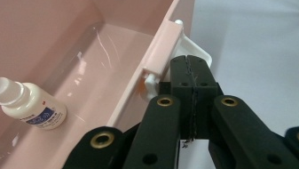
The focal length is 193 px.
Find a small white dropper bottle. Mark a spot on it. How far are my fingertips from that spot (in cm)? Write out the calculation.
Where the fingertips would meet: pixel (182, 67), depth ≈ 10.8 cm
Small white dropper bottle: pixel (28, 107), depth ≈ 15.6 cm
Ahead = object depth − fingertip depth = 15.6 − 10.8 = 4.8 cm
Right of the fingertips ≈ -12.4 cm
Down from the fingertips ≈ 3.0 cm
Straight-line distance = √(ahead² + right² + down²) = √(4.8² + (-12.4)² + 3.0²) = 13.6 cm
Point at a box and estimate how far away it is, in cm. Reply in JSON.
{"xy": [51, 4], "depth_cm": 20.9}
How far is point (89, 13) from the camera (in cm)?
25.8
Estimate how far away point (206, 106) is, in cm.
8.4
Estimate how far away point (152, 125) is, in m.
0.064
